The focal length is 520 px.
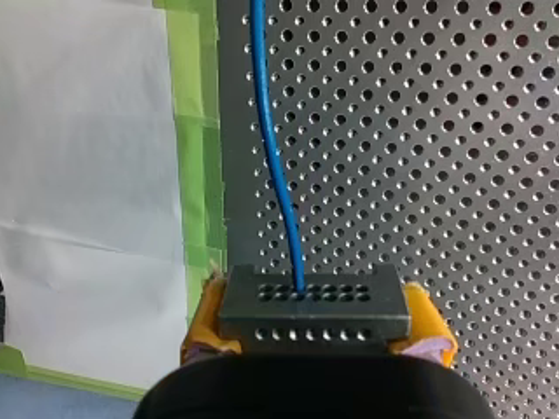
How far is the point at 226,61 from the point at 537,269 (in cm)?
29.6

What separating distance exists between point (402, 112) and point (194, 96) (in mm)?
166

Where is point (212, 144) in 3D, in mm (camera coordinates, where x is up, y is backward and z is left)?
(55, -446, 56)

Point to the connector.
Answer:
(315, 304)

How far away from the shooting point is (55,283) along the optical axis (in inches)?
23.95

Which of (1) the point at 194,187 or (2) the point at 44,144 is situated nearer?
(1) the point at 194,187

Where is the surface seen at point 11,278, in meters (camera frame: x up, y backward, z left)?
(-0.082, -0.641, 0.317)

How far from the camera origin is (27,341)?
66.5cm

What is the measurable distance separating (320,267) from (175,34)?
0.230 meters

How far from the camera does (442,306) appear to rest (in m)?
0.455

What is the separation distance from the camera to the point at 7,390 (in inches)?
28.85

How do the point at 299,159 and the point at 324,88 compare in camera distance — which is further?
the point at 299,159

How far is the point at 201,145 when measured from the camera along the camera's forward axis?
450 mm

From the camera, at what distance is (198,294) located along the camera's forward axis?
20.90 inches

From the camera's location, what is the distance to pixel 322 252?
0.465 meters

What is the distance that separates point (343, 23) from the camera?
14.61 inches

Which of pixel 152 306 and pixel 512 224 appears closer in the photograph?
pixel 512 224

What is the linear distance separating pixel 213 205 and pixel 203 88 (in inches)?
4.14
